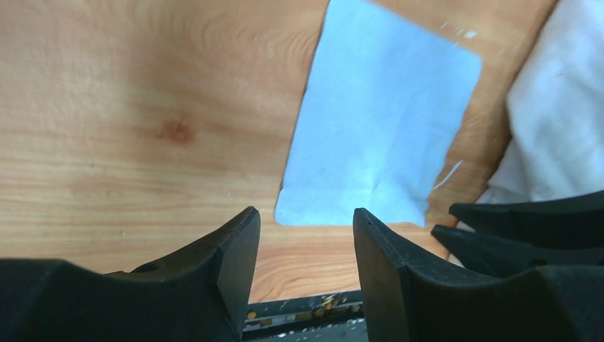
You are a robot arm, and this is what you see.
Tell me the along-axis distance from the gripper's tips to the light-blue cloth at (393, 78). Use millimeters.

90 millimeters

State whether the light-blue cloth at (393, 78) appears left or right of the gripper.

Right

